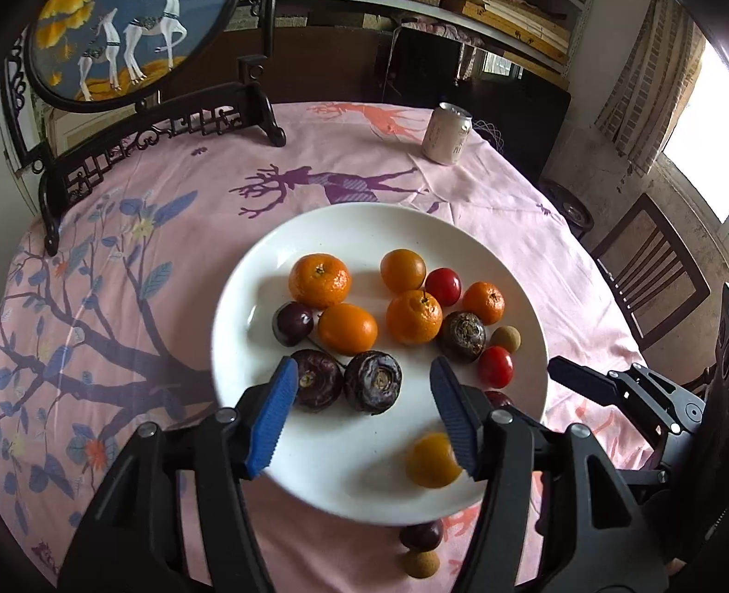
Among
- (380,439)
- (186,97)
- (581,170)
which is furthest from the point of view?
(581,170)

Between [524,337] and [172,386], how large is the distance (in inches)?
11.17

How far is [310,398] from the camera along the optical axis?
0.162m

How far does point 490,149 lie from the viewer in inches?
18.24

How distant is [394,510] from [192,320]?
0.644 ft

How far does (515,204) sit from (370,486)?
38.9cm

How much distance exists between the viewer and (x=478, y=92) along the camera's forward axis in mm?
1694

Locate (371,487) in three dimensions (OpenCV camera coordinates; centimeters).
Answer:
(0.5, 11.9, 14.9)

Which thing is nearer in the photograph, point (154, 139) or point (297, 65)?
point (154, 139)

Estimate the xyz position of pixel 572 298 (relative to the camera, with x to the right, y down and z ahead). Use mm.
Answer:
(255, 4, 280)

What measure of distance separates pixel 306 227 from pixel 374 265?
68 millimetres

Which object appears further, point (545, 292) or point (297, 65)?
point (297, 65)

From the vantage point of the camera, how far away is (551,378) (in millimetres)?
157

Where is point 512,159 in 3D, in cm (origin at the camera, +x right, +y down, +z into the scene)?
(78.5, -71.7, 122.9)

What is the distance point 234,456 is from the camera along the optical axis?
0.062 metres

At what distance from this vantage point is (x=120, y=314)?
0.182m

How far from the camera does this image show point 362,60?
0.759 metres

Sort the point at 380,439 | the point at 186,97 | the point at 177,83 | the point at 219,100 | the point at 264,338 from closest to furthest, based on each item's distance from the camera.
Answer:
the point at 380,439
the point at 264,338
the point at 186,97
the point at 219,100
the point at 177,83

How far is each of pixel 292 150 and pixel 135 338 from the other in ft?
1.019

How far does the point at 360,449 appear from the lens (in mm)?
166

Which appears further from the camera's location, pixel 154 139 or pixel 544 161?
pixel 544 161

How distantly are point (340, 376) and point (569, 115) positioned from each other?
1661mm

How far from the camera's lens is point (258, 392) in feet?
0.297
